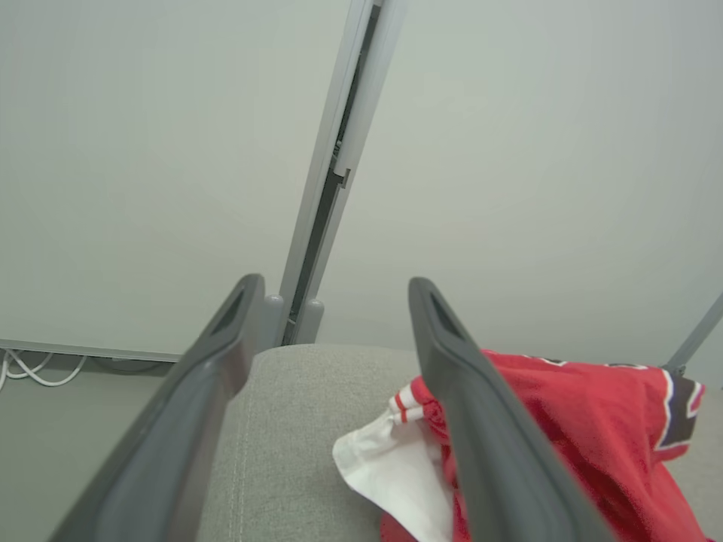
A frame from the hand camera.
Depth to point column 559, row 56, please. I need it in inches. 23.5 inches.
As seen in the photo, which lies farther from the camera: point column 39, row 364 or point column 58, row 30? Point column 39, row 364.
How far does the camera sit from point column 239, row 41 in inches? 19.1 inches.
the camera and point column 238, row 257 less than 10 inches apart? Nope.
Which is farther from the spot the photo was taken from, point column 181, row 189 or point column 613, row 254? Point column 613, row 254.
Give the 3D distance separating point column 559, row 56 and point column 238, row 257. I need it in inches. 24.7 inches.
